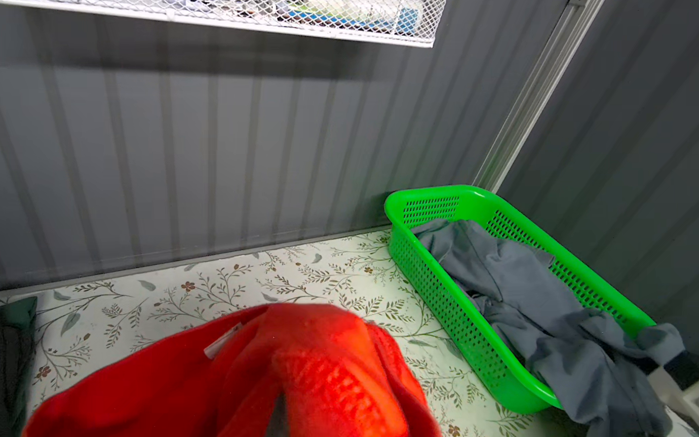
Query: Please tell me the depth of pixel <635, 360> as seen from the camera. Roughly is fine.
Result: About 456 mm.
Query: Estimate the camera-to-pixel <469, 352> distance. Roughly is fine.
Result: About 504 mm.
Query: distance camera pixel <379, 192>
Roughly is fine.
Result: About 680 mm.
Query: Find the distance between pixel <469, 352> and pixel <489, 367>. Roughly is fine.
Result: About 35 mm.
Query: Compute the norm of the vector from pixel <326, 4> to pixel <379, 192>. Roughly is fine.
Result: About 383 mm.
